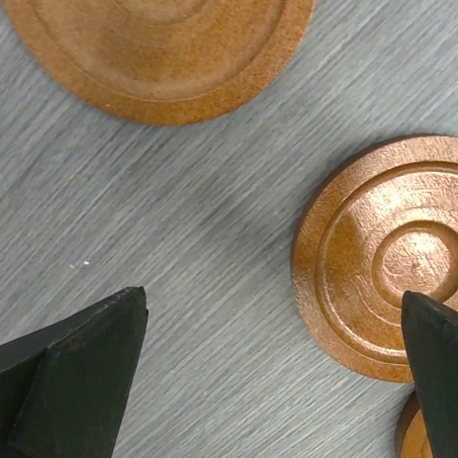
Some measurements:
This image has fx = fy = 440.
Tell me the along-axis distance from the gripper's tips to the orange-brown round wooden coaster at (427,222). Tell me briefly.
Looks like 4.0 cm.

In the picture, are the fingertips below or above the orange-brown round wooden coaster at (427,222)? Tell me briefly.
The fingertips appear below the orange-brown round wooden coaster at (427,222) in the picture.

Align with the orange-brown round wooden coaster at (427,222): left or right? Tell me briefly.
right

